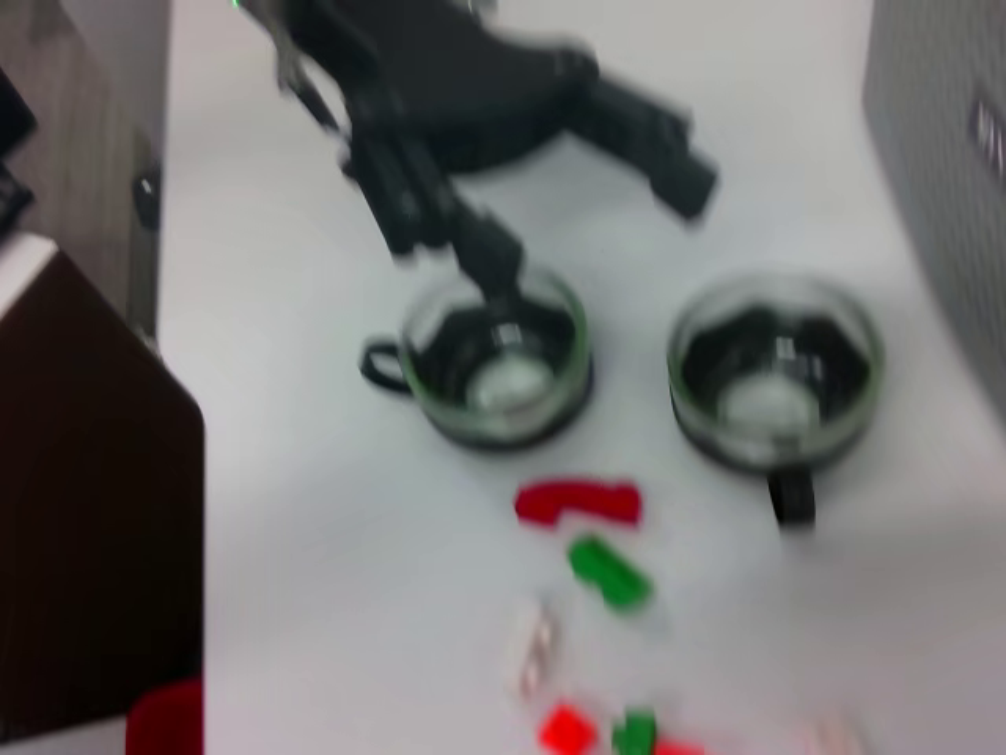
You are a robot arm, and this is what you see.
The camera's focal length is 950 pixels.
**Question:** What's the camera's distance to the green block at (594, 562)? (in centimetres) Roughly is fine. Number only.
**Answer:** 35

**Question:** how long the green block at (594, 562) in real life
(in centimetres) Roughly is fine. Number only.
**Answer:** 3

